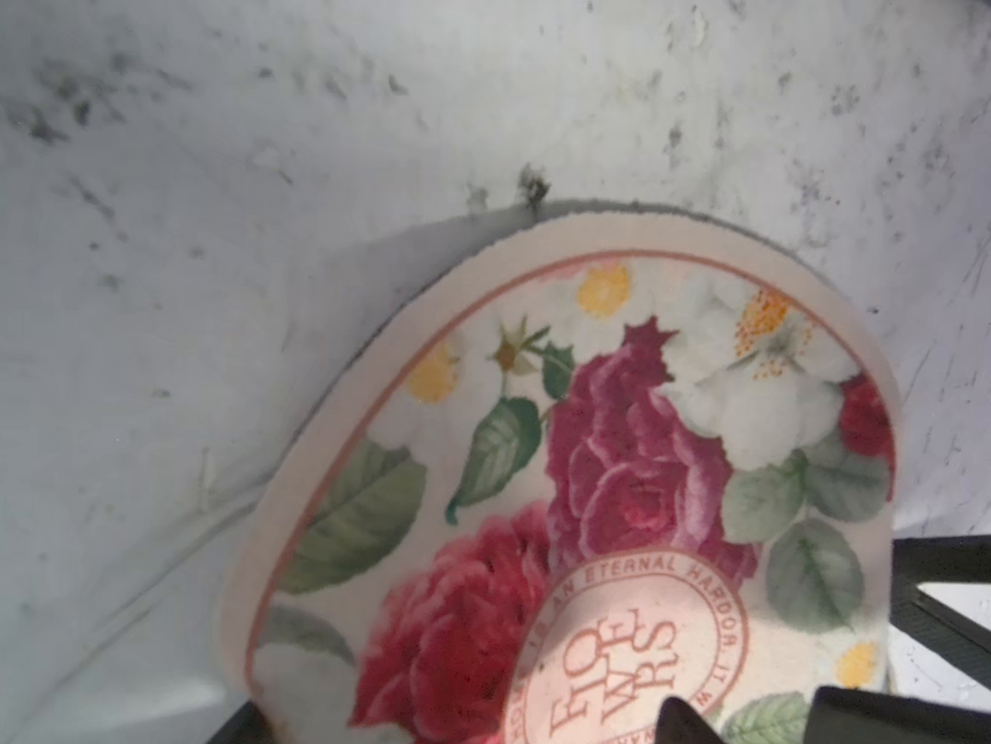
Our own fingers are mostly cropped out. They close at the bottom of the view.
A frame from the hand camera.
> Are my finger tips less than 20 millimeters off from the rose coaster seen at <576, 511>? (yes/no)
no
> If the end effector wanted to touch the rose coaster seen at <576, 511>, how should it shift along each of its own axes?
right 21 millimeters; up 28 millimeters; forward 26 millimeters
